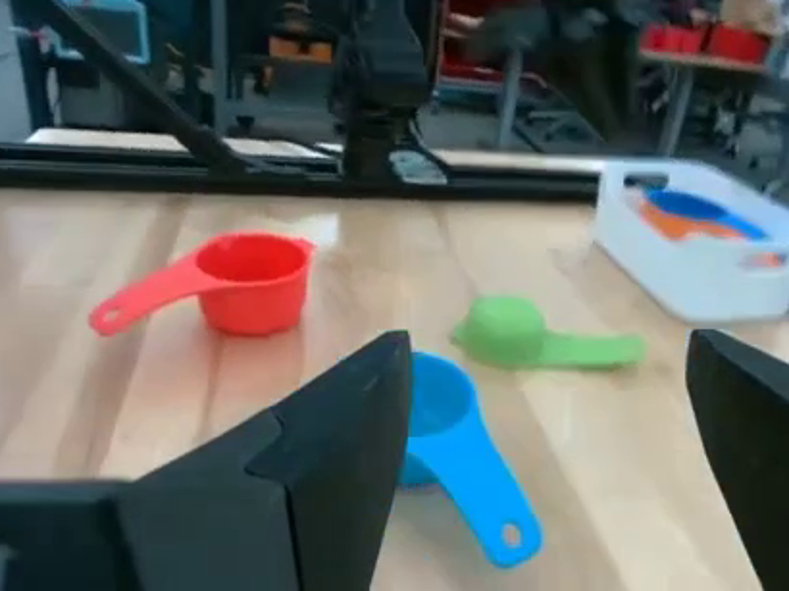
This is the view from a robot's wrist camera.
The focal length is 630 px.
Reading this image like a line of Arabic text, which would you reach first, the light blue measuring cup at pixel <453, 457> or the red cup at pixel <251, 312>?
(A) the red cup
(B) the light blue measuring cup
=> (B) the light blue measuring cup
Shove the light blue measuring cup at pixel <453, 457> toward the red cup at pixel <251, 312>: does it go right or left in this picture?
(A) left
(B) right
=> (A) left
